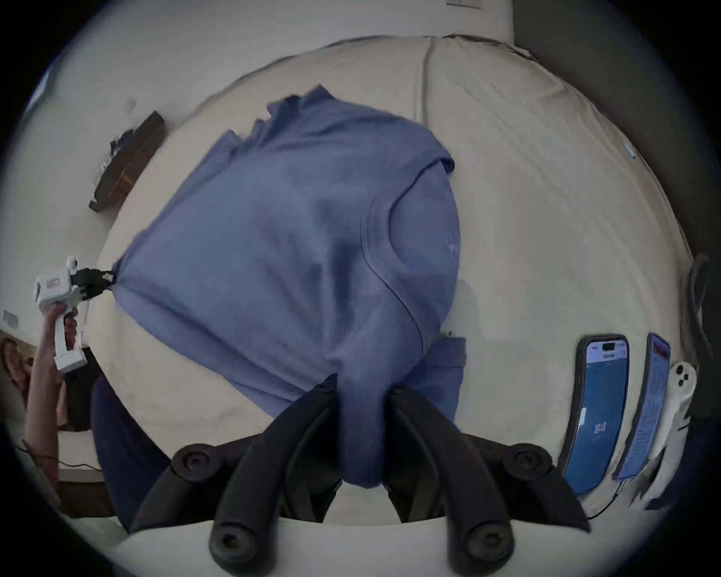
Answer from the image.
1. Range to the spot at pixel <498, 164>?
Maybe 16.5 cm.
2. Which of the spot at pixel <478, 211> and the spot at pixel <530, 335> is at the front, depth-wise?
The spot at pixel <530, 335> is nearer the lens.
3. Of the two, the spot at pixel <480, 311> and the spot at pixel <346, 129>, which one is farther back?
The more distant is the spot at pixel <346, 129>.
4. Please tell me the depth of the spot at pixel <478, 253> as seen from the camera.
The camera is 14.9 cm from the spot at pixel <478, 253>.
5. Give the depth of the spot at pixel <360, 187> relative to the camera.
Depth: 18.1 cm.
